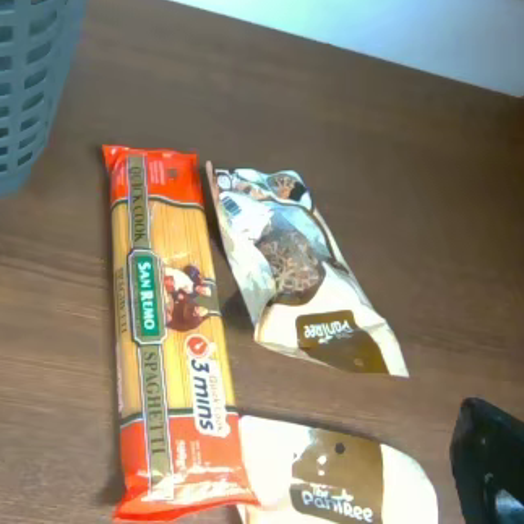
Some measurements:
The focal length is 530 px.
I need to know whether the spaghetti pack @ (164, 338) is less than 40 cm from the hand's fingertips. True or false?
true
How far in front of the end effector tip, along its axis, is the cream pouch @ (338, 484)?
approx. 20.0 cm
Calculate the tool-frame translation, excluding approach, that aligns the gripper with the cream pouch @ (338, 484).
right 10.3 cm, down 25.5 cm
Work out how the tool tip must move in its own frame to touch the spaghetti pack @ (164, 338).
left 2.4 cm, down 16.2 cm, forward 25.0 cm
